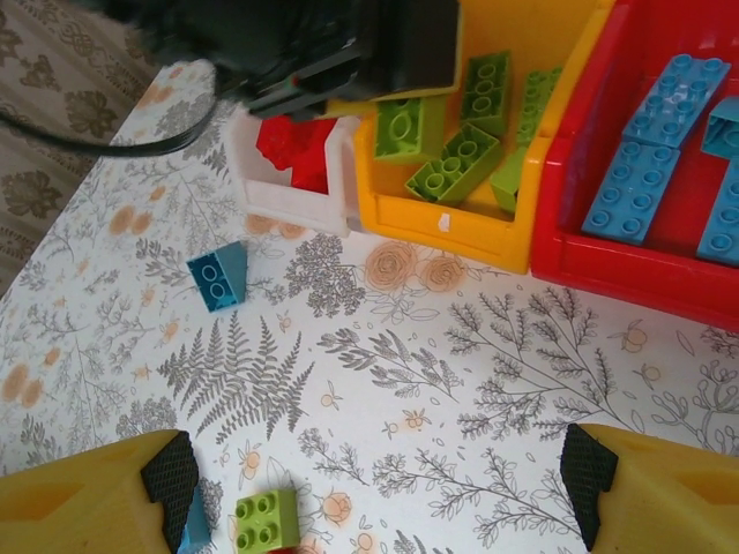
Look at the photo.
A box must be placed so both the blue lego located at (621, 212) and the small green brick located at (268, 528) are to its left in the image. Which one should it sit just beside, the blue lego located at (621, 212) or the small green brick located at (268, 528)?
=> the blue lego
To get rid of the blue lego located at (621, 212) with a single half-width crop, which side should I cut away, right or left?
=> right
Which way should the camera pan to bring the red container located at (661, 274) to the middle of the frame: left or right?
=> right
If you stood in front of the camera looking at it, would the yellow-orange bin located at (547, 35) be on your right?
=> no
